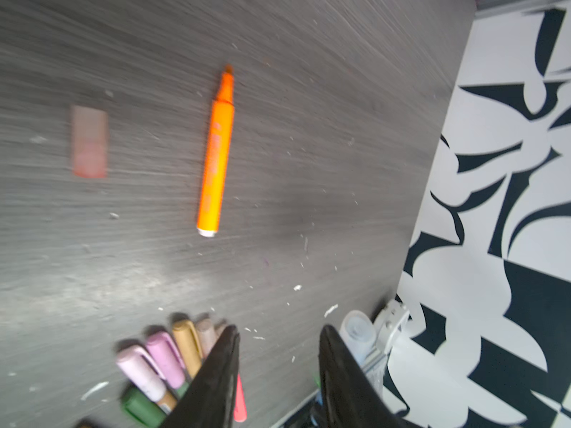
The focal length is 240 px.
Is the distance from the camera to the surface at 339,252 smaller than the distance from the camera to the surface at 285,220? Write 1 for yes and 0 for no.
0
What's the range from the camera to the surface at 286,352? Answer in centimetres.
34 cm
How much distance lies between the surface at 285,220 and the surface at 137,162, point to point? Answer in centimetres.
16 cm
I want to know how far the surface at 184,131 is from the camera. Answer in centimetres.
17 cm
How far is it from the surface at 286,352 over to the surface at 141,296? Answer in centimetres.
23 cm
